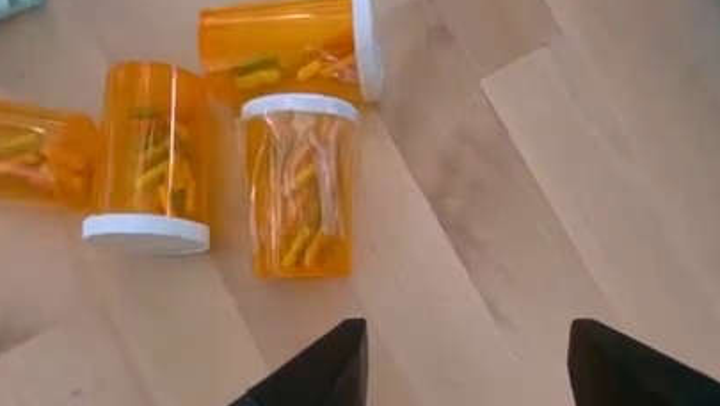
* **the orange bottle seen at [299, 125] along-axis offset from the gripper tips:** 11.8 cm
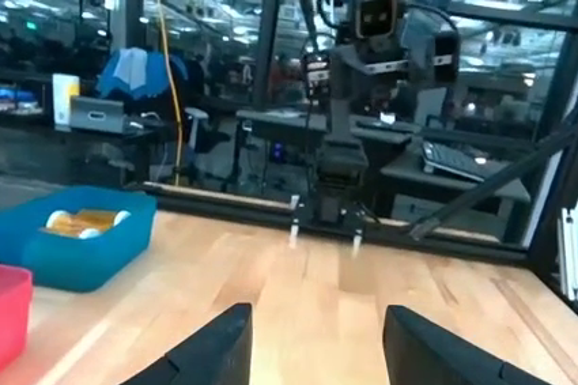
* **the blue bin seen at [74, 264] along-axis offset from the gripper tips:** 34.2 cm
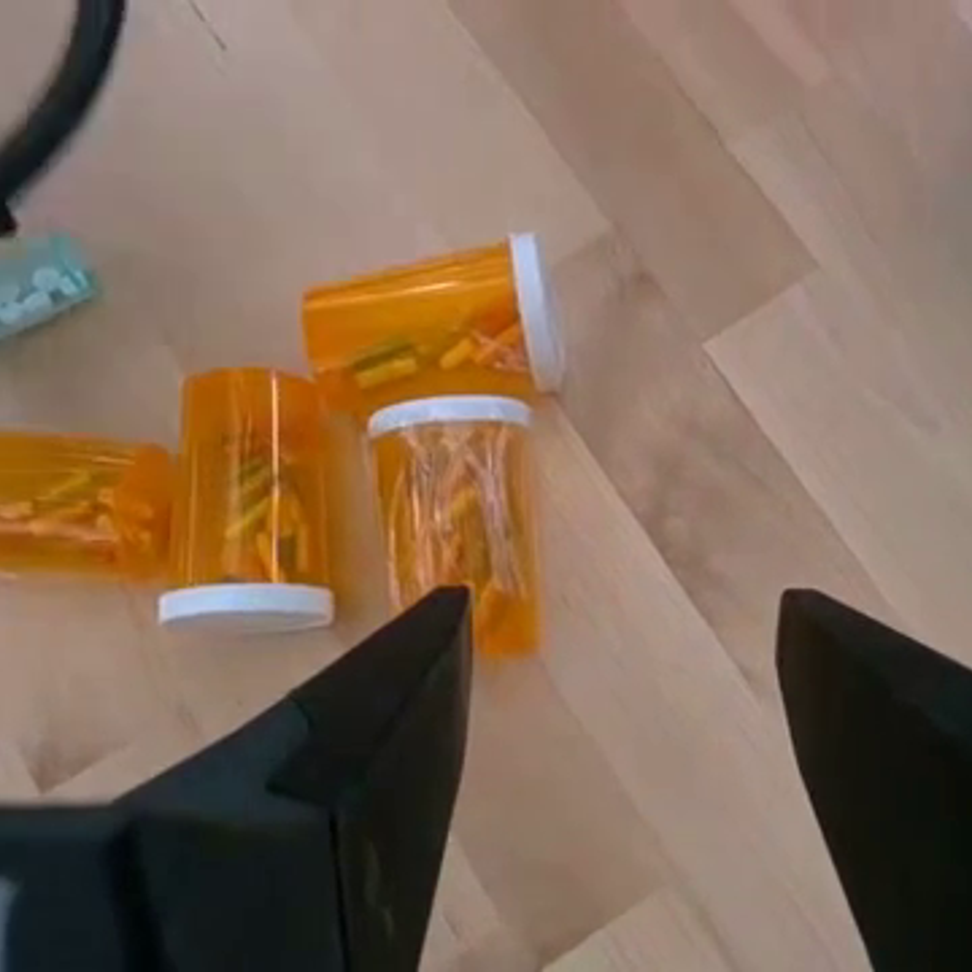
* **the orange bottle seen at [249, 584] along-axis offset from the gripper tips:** 10.2 cm
